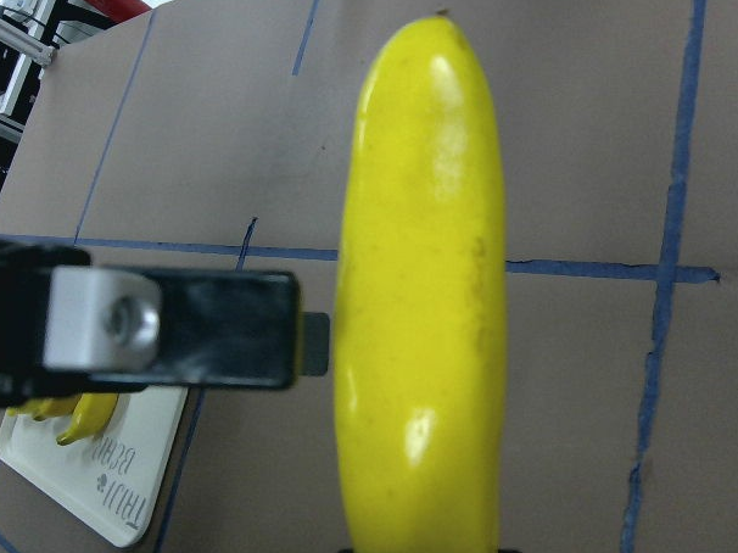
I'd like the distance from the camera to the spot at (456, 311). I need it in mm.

That's 114 mm.

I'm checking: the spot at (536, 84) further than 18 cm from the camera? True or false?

true

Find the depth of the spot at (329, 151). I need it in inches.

Somewhere near 21.8 in.

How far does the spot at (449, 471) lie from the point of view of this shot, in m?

Roughly 0.112 m.

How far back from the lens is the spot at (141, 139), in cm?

The camera is 81.1 cm from the spot at (141, 139).

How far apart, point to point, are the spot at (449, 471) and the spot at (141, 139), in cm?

Straight line: 81.2 cm.

